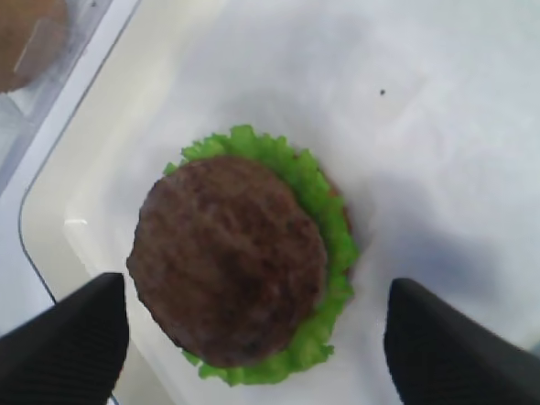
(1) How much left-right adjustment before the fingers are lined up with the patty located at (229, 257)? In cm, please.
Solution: 1.3 left
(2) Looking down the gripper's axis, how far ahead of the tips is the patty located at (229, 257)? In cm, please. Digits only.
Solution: 5.1
